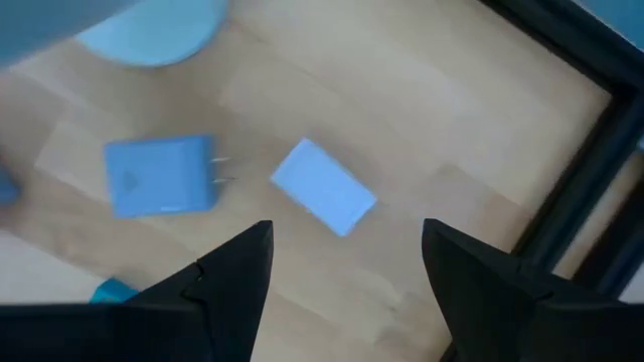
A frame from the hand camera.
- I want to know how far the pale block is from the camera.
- That's 21.0 centimetres.
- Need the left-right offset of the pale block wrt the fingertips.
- Probably 0.8 centimetres to the left.
